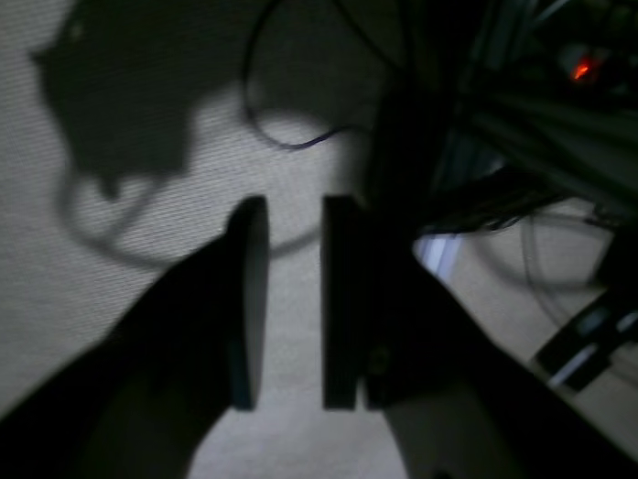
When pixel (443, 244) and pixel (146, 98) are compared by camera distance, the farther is pixel (443, 244).
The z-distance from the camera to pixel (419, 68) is 0.653 m.
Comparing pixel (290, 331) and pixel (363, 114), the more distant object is pixel (290, 331).
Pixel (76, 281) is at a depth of 0.708 m.
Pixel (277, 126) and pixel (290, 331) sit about 0.313 m from each other.
